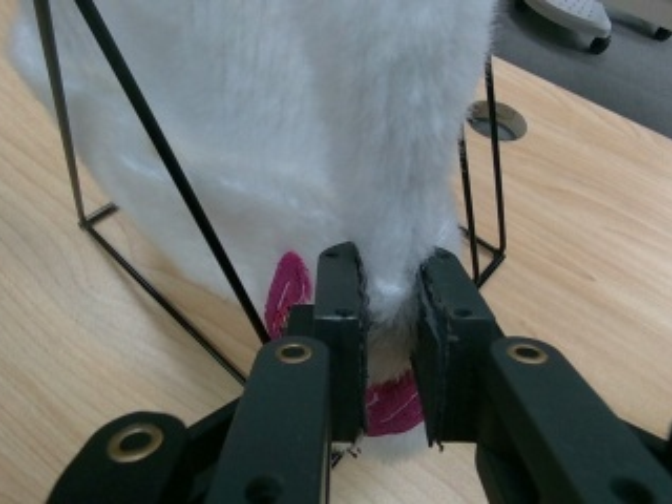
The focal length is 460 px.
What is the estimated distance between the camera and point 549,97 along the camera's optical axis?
379 mm

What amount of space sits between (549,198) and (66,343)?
0.301 m

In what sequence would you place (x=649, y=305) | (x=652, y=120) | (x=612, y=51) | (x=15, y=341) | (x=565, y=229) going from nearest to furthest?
(x=15, y=341) → (x=649, y=305) → (x=565, y=229) → (x=652, y=120) → (x=612, y=51)

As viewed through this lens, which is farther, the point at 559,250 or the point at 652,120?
the point at 652,120

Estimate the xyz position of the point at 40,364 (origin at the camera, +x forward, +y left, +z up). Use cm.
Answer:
(21.5, 13.8, -5.3)

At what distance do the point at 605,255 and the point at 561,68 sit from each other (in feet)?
4.790

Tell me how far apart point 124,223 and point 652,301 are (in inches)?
12.33

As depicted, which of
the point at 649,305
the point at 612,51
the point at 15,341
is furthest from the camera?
the point at 612,51

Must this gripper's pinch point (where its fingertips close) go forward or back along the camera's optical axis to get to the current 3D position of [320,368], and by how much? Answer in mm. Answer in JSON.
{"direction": "back", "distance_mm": 48}

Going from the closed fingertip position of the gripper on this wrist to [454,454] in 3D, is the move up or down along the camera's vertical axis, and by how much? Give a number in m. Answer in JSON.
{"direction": "down", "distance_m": 0.086}

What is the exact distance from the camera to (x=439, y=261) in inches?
3.81

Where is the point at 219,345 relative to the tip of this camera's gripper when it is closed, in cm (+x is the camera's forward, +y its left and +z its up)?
(11.6, 6.9, -4.0)

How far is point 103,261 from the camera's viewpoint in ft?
0.821

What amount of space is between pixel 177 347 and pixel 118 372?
0.028m

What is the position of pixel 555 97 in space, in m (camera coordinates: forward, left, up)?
(0.380, -0.186, 0.130)

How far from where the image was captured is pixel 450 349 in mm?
74

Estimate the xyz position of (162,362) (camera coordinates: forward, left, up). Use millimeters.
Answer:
(221, 83, -53)

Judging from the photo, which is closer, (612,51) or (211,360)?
(211,360)

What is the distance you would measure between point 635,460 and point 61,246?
276 millimetres

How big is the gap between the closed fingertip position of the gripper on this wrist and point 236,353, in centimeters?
13.6

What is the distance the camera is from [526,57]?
149.6 centimetres

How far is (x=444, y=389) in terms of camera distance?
2.97 inches

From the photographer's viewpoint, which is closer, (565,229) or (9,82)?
(565,229)

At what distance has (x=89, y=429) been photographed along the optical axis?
201 millimetres

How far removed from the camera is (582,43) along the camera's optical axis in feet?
5.208

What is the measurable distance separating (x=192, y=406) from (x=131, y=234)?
0.108m

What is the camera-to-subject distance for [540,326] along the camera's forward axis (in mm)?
249
